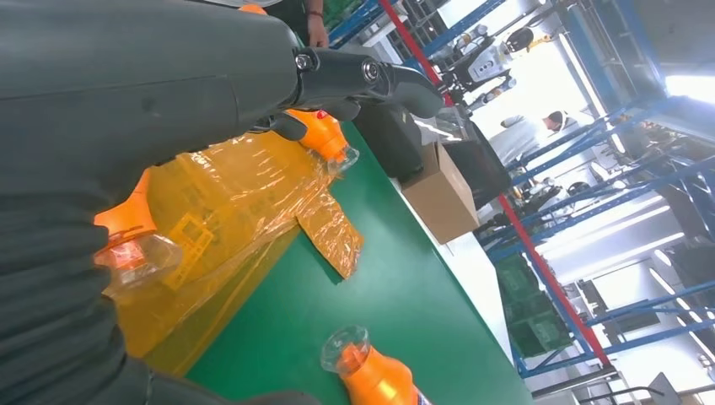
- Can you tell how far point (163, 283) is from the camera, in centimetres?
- About 29.8 centimetres.
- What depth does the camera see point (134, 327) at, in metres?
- It's 0.261 metres away.
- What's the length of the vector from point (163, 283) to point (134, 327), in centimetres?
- Straight line: 4.4 centimetres.
